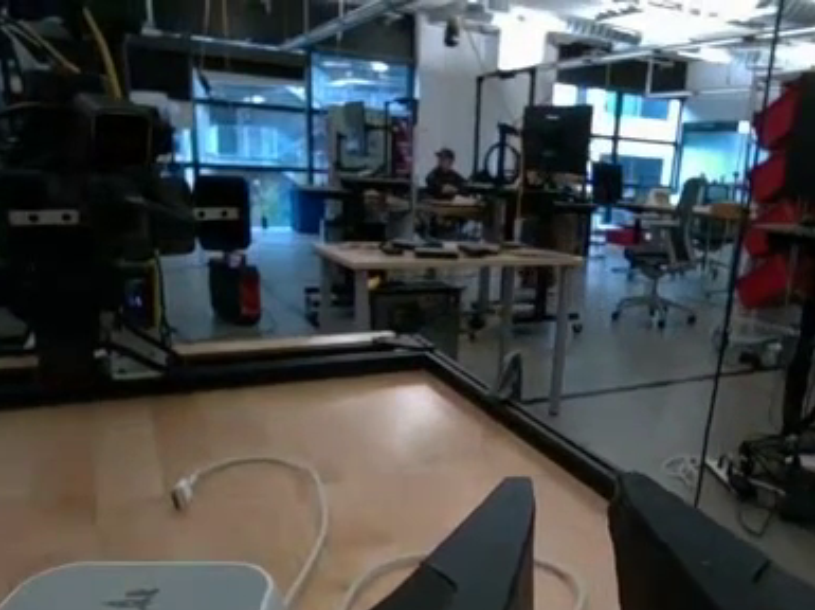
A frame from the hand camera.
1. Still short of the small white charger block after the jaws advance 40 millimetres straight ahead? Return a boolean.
false
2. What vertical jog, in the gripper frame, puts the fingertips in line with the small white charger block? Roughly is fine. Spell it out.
forty-four millimetres down
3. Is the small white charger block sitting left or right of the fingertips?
left
